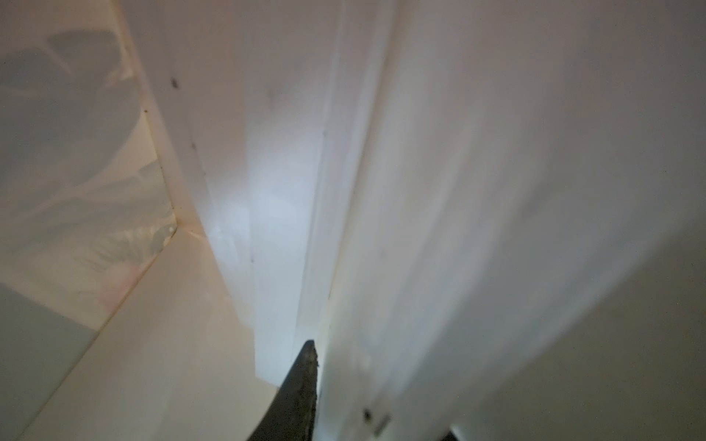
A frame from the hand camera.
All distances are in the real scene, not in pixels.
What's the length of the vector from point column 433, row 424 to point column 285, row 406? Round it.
Estimated: 4 centimeters.
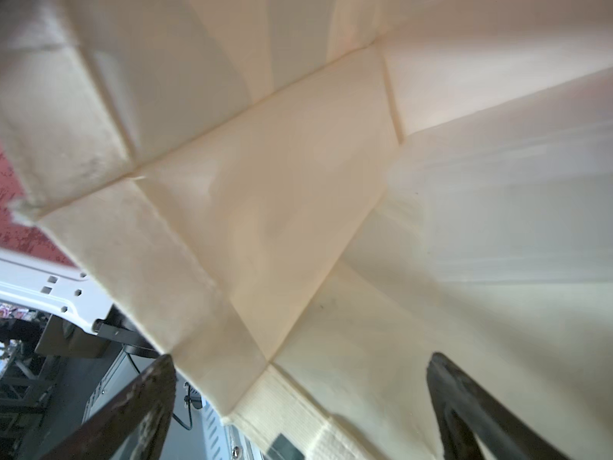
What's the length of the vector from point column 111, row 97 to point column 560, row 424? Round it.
Estimated: 24 centimeters.
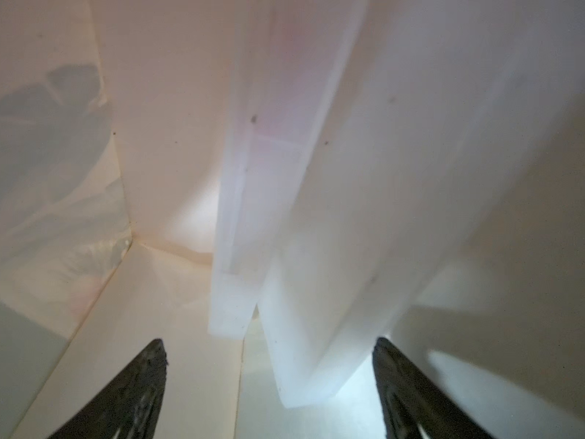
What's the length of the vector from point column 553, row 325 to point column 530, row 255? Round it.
Estimated: 2 centimeters.
